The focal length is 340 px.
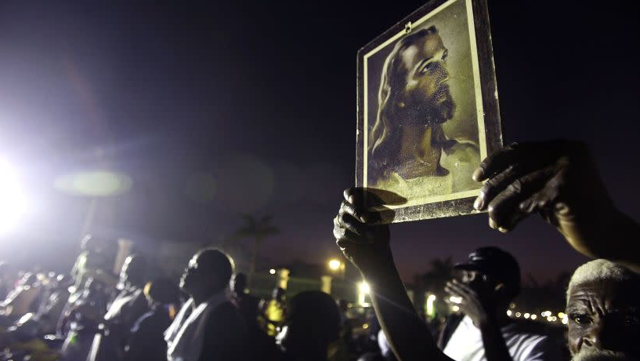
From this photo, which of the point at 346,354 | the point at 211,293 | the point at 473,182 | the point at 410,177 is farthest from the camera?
the point at 346,354

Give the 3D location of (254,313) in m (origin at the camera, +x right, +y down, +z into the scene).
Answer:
(-1.43, 2.87, 7.20)

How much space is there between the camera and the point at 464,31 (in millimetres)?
1443

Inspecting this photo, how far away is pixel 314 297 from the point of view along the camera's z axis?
403 centimetres

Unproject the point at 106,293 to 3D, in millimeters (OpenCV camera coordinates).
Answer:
(-4657, 2448, 7124)

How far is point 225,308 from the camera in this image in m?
3.71

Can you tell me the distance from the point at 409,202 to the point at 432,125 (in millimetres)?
346

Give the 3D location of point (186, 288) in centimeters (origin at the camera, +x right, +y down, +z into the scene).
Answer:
(-165, 132, 406)

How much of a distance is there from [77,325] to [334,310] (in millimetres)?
5348

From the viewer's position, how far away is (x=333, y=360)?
6.07m

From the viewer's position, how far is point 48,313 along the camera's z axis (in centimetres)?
937

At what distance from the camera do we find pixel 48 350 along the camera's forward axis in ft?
23.4

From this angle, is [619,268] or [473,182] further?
[619,268]

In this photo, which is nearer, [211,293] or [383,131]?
[383,131]

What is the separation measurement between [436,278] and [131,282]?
62372 mm

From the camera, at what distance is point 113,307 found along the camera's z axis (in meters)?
5.70

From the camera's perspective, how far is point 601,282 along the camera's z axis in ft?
5.77

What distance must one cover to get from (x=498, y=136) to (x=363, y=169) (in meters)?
0.69

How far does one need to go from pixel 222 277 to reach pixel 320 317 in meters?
1.26

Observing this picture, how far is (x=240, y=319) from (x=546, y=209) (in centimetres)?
350

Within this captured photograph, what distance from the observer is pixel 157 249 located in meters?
32.7

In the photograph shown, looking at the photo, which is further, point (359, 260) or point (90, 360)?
point (90, 360)

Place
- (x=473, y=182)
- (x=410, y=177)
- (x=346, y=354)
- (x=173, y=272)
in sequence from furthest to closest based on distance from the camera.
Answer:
1. (x=173, y=272)
2. (x=346, y=354)
3. (x=410, y=177)
4. (x=473, y=182)
